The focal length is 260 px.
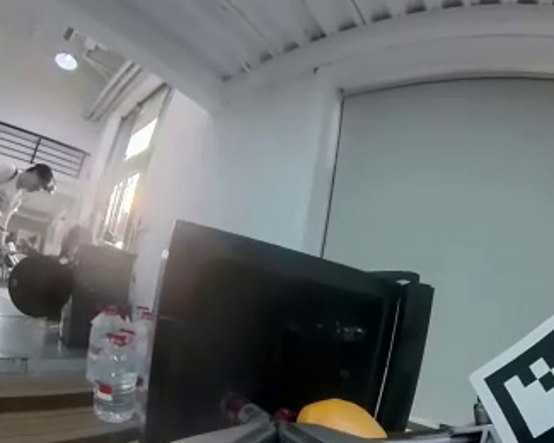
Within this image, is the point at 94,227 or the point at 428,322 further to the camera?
the point at 94,227

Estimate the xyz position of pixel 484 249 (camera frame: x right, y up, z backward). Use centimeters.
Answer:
(113.3, -8.6, -120.0)

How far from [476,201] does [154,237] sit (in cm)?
279.2

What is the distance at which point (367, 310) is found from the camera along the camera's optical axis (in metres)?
0.43

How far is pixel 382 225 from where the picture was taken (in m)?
1.58

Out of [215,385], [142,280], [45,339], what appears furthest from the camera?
[142,280]

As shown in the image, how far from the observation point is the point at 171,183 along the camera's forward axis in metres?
2.76

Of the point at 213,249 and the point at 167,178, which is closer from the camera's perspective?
the point at 213,249

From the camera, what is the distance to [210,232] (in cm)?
30.2

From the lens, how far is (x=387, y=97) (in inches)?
74.51

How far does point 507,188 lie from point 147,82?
6.12 meters

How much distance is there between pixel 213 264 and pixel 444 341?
141.4 centimetres

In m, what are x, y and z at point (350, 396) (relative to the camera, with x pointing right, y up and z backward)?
(0.138, -0.310, -0.384)

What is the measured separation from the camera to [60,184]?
5.21 metres

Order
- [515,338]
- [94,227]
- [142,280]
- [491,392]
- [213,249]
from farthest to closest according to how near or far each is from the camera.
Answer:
[94,227], [142,280], [515,338], [213,249], [491,392]

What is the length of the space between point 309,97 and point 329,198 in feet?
2.67

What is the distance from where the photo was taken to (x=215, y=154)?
7.980 feet

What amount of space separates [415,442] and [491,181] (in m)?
1.69

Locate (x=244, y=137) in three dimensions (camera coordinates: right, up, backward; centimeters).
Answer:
(-27.1, 72.8, -226.5)

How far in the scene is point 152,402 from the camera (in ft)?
0.73

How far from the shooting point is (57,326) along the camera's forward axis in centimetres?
196.6

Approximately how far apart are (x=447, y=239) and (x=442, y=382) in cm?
80.5

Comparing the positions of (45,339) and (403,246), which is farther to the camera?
(45,339)
